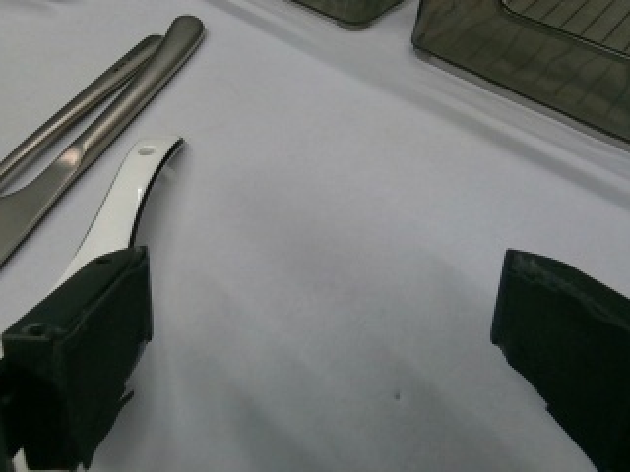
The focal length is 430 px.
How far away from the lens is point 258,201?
15.7cm

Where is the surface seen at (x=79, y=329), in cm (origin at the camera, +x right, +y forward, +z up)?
(-3.6, 6.2, -1.4)

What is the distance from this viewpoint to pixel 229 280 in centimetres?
13.8

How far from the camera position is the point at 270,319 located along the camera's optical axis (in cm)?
13.0

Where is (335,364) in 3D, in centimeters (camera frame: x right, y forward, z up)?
(0.6, 12.2, -3.7)

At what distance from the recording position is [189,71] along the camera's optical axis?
203mm

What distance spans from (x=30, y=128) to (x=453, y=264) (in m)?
0.182

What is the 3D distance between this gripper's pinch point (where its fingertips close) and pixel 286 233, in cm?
3.8

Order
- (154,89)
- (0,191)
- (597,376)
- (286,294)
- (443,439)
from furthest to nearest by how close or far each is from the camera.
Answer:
(154,89), (0,191), (286,294), (443,439), (597,376)

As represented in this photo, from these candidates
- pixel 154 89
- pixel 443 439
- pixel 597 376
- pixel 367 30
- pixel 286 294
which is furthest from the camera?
pixel 367 30

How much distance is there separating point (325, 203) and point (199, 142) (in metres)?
0.060

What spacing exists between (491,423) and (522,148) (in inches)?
4.37

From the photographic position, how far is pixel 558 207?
16.1cm

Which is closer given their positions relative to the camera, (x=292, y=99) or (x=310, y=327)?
(x=310, y=327)

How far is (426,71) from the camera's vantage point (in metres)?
0.205

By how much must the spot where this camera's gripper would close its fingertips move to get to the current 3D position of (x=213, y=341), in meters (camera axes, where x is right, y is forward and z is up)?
(-0.030, 0.013, -0.025)

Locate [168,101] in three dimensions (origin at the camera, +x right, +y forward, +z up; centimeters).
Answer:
(-6.7, 19.0, 6.1)

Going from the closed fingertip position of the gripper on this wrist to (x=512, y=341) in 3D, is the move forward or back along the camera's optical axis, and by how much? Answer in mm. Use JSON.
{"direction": "back", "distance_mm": 22}

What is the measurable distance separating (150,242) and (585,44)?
0.173 meters

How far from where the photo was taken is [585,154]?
17.7 centimetres

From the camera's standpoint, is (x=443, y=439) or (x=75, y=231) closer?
(x=443, y=439)

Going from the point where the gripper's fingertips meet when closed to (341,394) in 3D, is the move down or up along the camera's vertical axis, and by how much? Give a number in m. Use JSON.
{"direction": "down", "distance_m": 0.037}

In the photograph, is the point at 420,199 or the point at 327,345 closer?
the point at 327,345

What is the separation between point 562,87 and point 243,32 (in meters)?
0.150

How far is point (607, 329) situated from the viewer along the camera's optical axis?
69 mm

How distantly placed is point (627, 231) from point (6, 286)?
21.0cm

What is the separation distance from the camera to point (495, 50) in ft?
0.610
